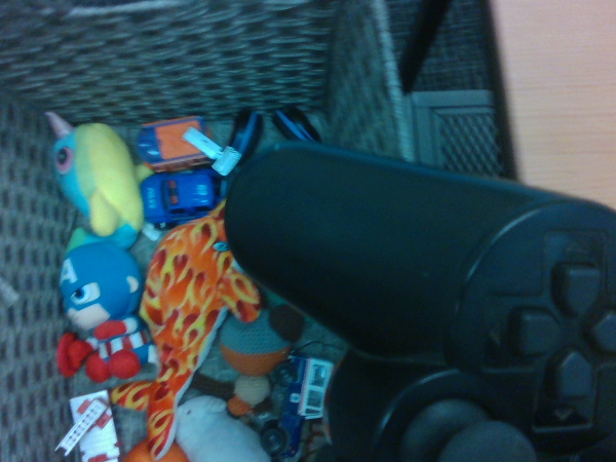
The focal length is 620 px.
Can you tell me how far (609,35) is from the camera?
0.32m

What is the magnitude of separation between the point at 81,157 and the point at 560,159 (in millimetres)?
292

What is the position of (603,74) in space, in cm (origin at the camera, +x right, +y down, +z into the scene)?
(14.9, -7.9, 31.8)

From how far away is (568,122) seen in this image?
0.31m

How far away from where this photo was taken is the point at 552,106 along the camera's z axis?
1.031 ft

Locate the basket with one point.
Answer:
(176, 46)

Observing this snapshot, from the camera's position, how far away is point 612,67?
318 millimetres

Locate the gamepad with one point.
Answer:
[433, 293]

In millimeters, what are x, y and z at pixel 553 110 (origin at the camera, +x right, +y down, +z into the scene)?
(123, -60, 314)

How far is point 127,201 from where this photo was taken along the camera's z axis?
1.364 feet

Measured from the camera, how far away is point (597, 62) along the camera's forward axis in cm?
31.8

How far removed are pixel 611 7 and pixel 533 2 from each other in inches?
1.59

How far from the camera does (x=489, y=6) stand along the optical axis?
32.9 centimetres

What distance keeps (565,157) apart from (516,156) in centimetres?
2.2

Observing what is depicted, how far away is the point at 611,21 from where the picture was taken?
322 millimetres
